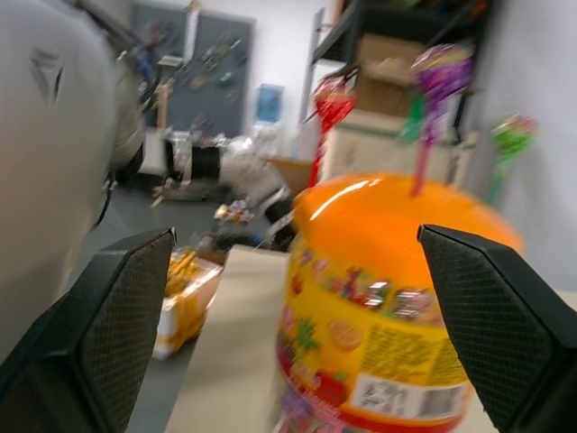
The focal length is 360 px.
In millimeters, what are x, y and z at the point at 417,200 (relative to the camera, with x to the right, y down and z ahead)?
(74, -8, 196)

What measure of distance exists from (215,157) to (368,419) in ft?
1.12

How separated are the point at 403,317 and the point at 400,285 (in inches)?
0.69

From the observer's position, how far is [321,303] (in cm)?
20.3

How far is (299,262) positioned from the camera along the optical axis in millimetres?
220

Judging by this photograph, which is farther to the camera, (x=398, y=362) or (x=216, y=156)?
(x=216, y=156)

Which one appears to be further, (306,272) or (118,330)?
(306,272)

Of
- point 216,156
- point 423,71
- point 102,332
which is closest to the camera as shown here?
point 102,332

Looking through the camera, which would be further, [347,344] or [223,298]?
[223,298]

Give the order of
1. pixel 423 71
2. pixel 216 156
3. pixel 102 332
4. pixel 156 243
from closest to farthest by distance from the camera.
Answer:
1. pixel 102 332
2. pixel 156 243
3. pixel 423 71
4. pixel 216 156

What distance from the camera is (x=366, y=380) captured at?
19.6 centimetres

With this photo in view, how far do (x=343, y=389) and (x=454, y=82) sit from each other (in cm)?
17.6

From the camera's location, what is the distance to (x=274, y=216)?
1.644 feet

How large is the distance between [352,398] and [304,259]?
0.08m

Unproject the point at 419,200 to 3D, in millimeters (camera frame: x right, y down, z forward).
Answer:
(75, -8, 196)

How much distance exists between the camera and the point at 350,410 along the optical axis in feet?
0.67

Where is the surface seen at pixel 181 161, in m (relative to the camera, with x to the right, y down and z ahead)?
(-0.123, -0.066, 0.431)

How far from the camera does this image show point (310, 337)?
212mm

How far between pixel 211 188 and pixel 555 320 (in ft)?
1.41

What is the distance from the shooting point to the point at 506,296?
6.6 centimetres

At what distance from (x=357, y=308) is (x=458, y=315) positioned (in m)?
0.11

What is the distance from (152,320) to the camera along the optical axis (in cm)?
8.3

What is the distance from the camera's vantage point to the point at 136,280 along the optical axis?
0.07 metres
